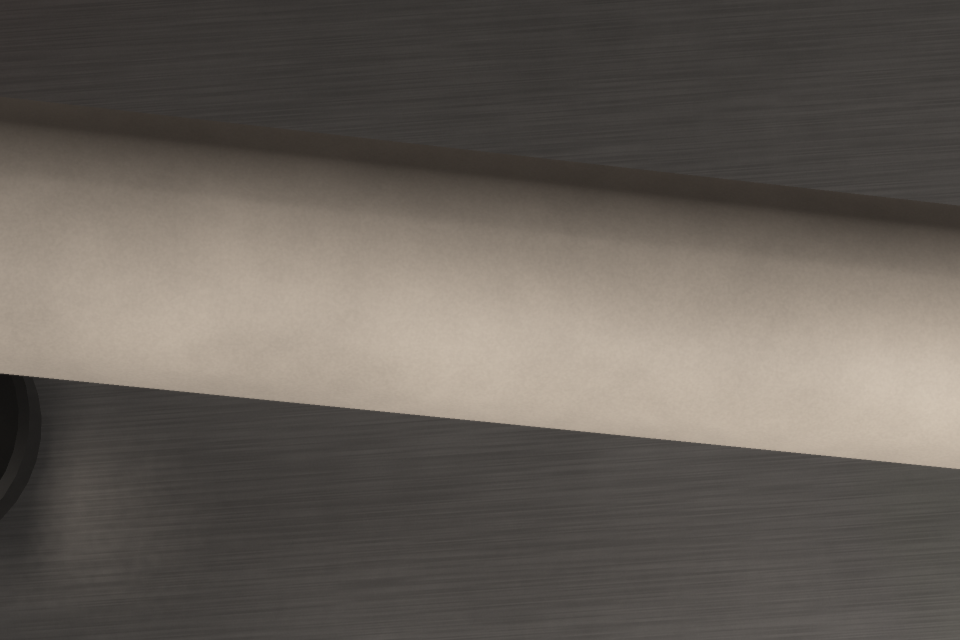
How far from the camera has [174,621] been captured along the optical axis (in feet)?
3.557

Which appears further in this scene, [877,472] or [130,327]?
[877,472]

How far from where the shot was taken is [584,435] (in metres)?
1.094

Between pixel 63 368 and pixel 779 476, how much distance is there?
1.827 ft

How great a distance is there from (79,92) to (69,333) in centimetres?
56.5

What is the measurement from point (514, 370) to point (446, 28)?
558 mm

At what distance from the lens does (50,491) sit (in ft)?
3.590

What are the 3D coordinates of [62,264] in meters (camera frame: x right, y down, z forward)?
(-0.095, -0.013, 0.566)

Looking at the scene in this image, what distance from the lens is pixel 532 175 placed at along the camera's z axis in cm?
59.4

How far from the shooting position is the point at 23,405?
1.067m

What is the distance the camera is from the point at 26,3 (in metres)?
1.130

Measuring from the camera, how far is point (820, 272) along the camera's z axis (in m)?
0.590

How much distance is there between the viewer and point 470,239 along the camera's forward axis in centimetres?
57.9

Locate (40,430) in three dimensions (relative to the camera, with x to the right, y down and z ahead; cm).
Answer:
(-19.3, 4.9, 109.3)

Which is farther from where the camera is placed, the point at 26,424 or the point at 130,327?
the point at 26,424

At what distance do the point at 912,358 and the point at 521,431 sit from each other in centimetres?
51.2

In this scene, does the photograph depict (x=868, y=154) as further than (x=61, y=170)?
Yes

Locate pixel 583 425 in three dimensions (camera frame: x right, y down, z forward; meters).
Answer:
(0.025, 0.026, 0.605)

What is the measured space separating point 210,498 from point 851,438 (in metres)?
0.533

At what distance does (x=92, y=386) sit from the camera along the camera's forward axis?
1.101m

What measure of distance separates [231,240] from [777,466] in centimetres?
55.9
